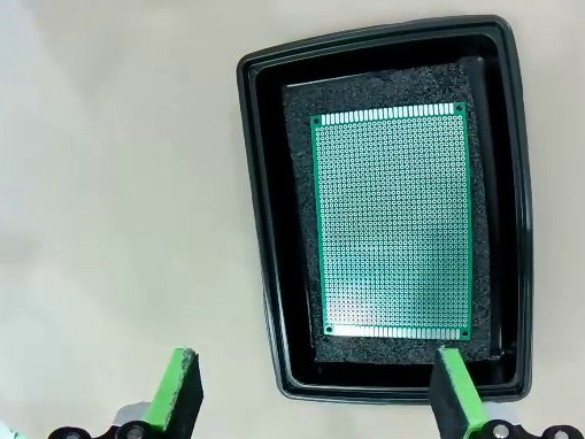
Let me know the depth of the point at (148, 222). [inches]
around 11.1 in
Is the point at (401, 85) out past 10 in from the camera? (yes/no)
no
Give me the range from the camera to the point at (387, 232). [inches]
around 8.4 in
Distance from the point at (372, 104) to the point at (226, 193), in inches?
around 4.2 in
